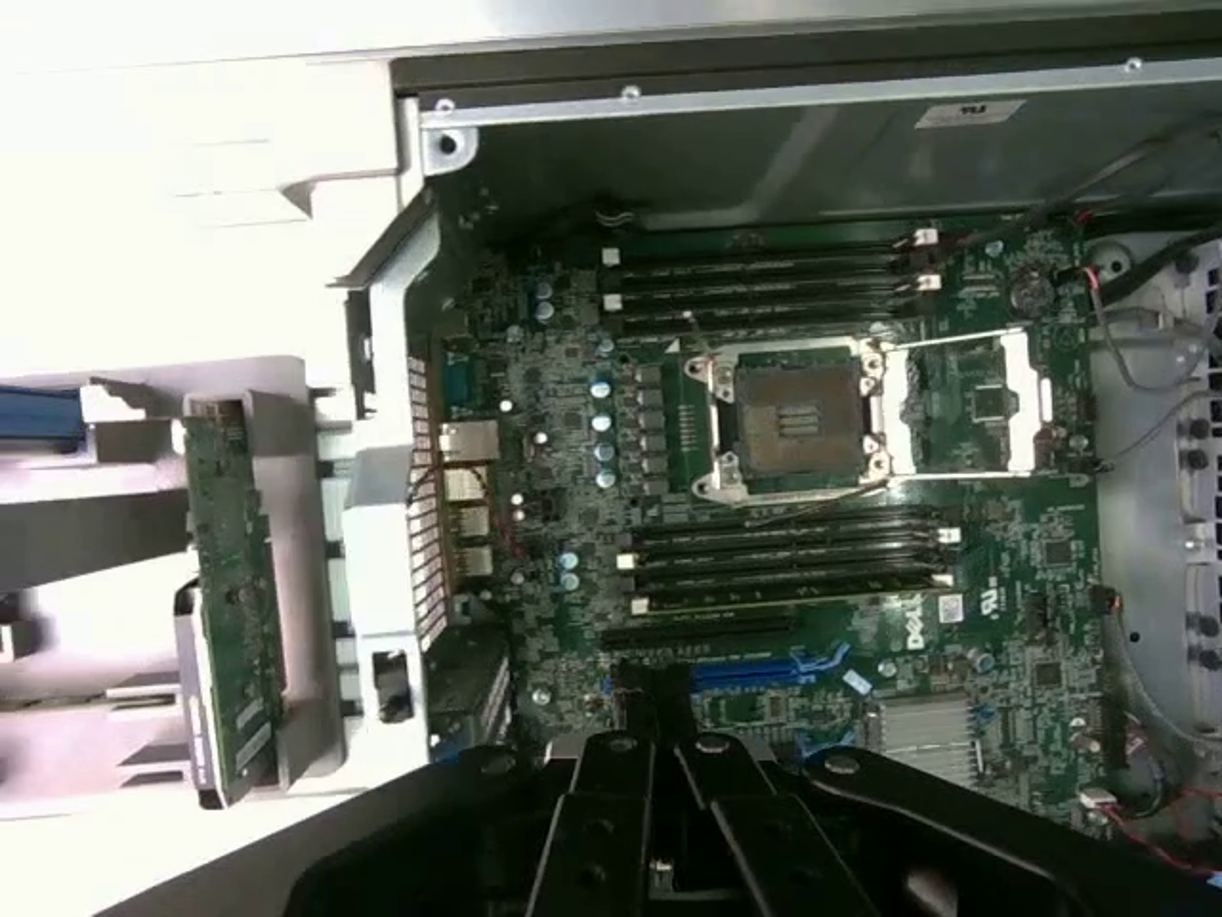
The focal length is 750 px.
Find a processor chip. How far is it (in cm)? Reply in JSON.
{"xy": [799, 415], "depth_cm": 34.9}
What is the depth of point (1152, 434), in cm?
36.6
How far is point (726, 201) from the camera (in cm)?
31.9
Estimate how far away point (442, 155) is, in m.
0.202
